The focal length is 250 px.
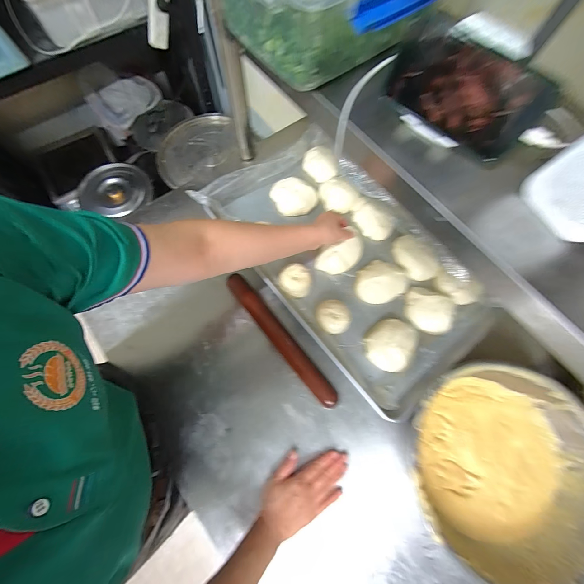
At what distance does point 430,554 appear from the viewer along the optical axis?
43.2cm

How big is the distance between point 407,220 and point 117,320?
666 millimetres

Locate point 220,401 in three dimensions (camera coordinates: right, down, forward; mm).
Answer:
(-138, 212, 487)

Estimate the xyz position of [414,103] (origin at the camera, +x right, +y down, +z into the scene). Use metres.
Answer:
(0.143, -0.220, 0.294)

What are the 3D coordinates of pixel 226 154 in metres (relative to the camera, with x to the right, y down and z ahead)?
(-0.299, -0.626, 1.145)

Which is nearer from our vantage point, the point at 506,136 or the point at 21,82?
the point at 506,136

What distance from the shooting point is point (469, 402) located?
480 millimetres

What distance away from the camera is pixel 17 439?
0.16 m

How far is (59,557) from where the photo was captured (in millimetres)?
163

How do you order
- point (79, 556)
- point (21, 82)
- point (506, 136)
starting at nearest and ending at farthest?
point (79, 556) → point (506, 136) → point (21, 82)

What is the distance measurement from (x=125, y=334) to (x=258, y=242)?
0.36 m

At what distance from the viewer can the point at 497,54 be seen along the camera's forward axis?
0.24 m

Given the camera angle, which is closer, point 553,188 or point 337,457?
point 553,188

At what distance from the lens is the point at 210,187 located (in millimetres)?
571

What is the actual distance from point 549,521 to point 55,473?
69.6 cm

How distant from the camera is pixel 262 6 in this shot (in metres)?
0.27

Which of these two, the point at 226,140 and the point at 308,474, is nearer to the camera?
the point at 308,474

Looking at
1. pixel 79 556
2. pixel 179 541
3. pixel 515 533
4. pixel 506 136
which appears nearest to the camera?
pixel 79 556

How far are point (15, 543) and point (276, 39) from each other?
0.50 metres

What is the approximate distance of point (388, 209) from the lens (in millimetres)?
572

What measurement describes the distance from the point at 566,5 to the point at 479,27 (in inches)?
8.11

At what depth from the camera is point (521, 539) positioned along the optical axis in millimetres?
419

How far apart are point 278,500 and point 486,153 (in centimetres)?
56.8
